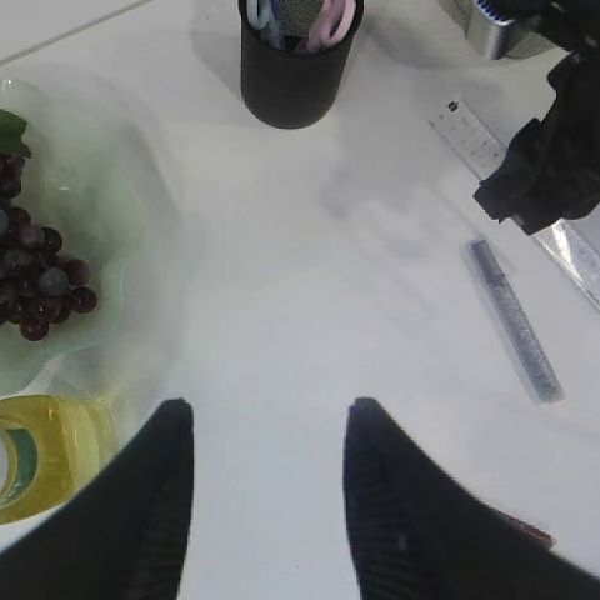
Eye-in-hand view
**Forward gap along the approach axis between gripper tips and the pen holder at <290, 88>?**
35.9 centimetres.

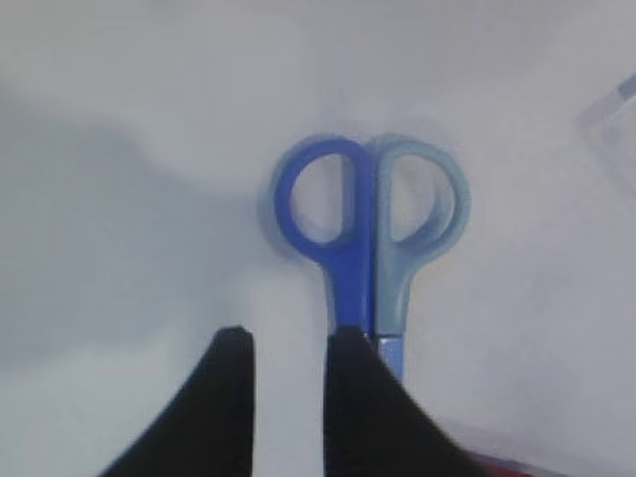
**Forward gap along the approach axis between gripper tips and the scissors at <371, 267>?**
7.5 centimetres.

